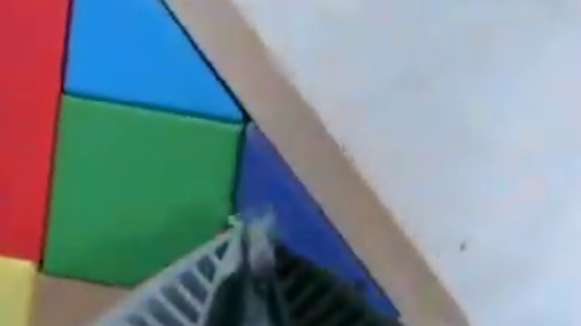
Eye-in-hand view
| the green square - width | 33 millimetres |
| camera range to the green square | 132 millimetres |
